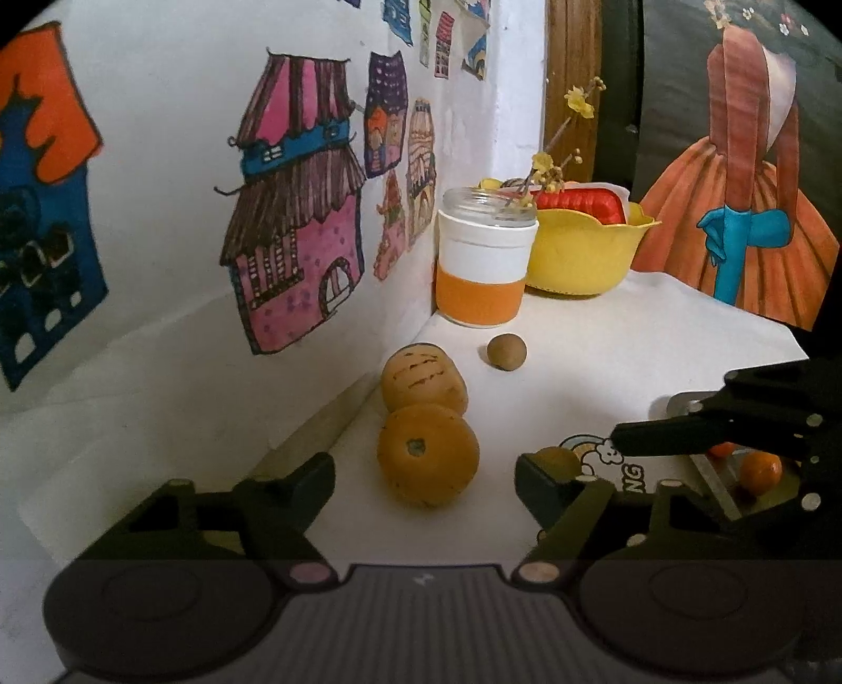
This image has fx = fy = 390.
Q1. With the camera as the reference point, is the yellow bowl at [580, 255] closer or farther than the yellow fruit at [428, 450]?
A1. farther

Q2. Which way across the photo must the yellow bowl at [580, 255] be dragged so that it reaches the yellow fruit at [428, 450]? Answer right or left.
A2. left

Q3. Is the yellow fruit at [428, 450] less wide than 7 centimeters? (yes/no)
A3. yes

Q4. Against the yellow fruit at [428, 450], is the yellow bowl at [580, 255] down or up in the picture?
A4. up

